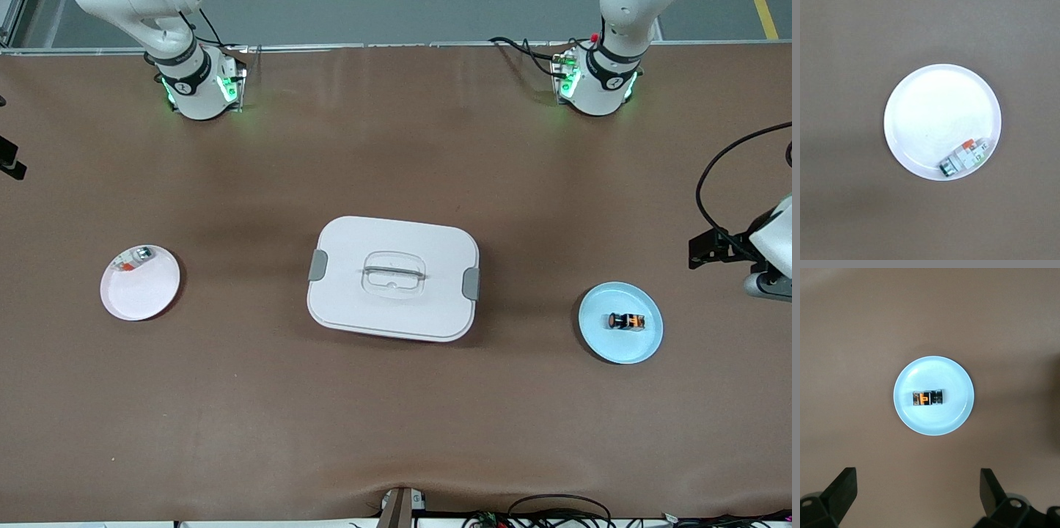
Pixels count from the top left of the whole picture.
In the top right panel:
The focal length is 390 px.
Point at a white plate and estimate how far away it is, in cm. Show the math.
Position in the image: (932, 111)
Edges: (883, 122), (1001, 122)
Span in pixels = 1001 − 883 = 118 px
Actual span ≈ 18.5 cm
Distance = focal length × actual span ÷ span in pixels = 390 × 18.5 ÷ 118 = 61.1 cm
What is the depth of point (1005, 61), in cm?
61.1
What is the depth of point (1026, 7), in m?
0.60
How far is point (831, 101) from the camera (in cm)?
62.1
